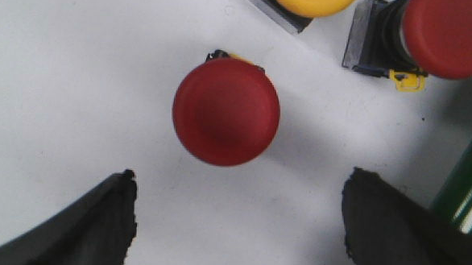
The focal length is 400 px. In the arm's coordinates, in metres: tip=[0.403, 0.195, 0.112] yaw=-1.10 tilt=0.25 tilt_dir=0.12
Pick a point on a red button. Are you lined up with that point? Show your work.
Red button: pixel (452, 14)
Where the gripper would land: (220, 145)
Error right in the picture: about 0.075 m
Error up in the picture: about 0.066 m
Picture right, in the arm's axes = (cos(yaw), sin(yaw)) = (cos(-1.10), sin(-1.10)) = (0.454, -0.891)
Picture up, in the arm's axes = (-sin(yaw), cos(yaw)) = (0.891, 0.454)
Move = error right * picture right + error up * picture up = 0.075 * (0.454, -0.891) + 0.066 * (0.891, 0.454) = (0.093, -0.037) m
Target = tip + move = (0.403, 0.195) + (0.093, -0.037) = (0.496, 0.158) m
Distance to move = sqrt(0.093^2 + (-0.037)^2) = 0.100 m
Lined up (within 0.02 m)? 0.100 >= 0.02, so no
